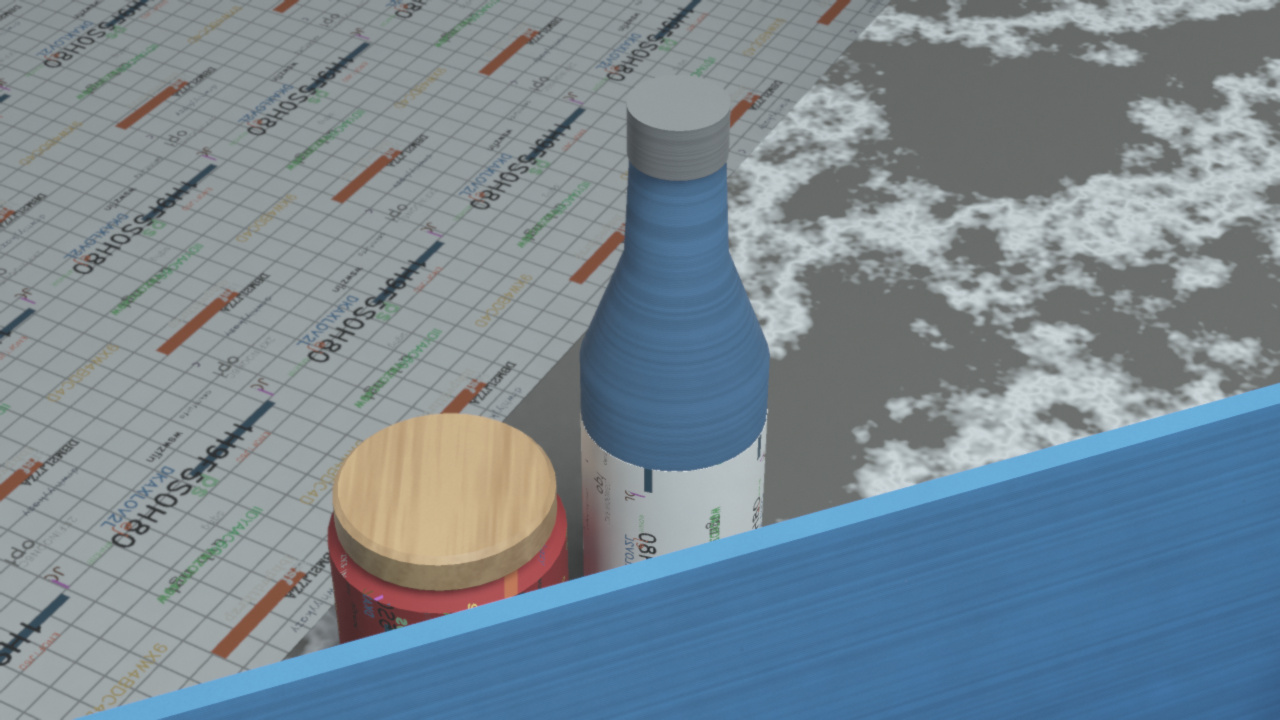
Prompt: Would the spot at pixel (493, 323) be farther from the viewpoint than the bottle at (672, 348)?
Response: Yes.

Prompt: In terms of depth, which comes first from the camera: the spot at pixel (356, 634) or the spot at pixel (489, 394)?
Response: The spot at pixel (356, 634) is nearer the lens.

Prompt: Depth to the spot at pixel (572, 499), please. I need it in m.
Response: Somewhere near 0.833 m.

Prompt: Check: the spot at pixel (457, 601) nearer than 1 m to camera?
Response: Yes.

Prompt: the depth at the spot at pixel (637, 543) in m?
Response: Its depth is about 0.697 m.

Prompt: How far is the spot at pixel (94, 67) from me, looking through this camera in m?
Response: Around 2.642 m.

